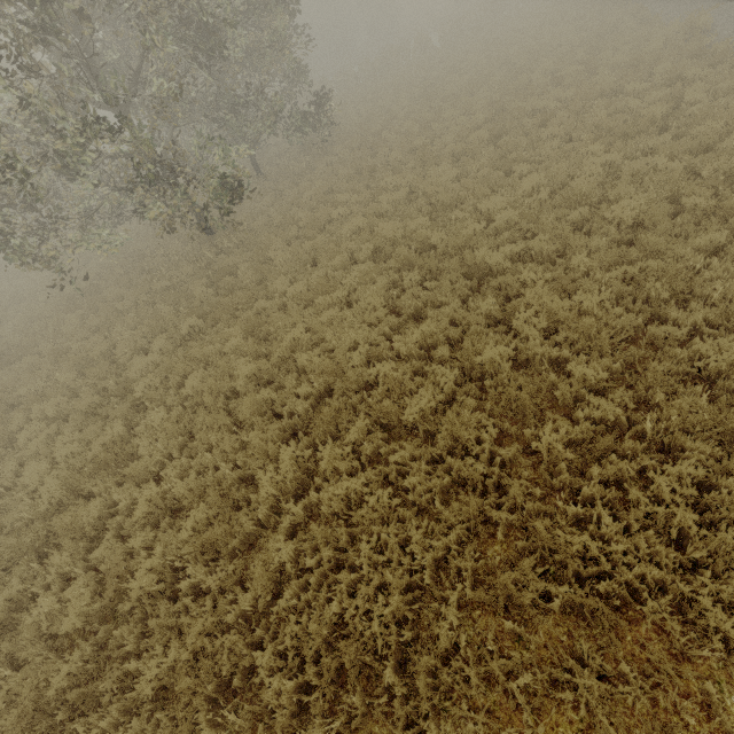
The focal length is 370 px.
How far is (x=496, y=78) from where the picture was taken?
18.6m

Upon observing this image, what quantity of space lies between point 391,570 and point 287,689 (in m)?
1.67

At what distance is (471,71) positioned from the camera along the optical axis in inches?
882

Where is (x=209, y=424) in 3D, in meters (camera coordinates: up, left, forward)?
(-1.17, 3.20, 7.45)

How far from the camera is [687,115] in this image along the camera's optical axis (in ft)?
32.6

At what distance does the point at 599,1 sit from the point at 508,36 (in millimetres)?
5531

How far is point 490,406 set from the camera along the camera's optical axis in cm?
604

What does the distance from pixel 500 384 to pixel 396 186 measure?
32.7ft

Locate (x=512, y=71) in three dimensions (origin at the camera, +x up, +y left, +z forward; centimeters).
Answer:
(1534, -754, 1906)

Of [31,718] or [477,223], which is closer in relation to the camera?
[31,718]

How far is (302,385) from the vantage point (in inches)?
291

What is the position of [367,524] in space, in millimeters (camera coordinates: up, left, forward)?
(-2197, -8, 5113)

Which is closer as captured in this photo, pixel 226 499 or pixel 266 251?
pixel 226 499

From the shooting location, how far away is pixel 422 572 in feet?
15.5

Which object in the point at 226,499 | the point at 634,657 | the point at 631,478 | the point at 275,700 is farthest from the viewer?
the point at 226,499

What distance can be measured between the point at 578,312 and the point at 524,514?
3.95 meters

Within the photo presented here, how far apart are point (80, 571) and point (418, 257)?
919 centimetres

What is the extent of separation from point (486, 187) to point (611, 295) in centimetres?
597

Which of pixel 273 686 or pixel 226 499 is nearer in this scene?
pixel 273 686

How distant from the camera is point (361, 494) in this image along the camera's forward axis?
5387mm

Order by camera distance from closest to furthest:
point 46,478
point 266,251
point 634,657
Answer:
point 634,657 < point 46,478 < point 266,251

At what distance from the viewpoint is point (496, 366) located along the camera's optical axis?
20.6 ft

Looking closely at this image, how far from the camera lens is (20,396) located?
11.2 m
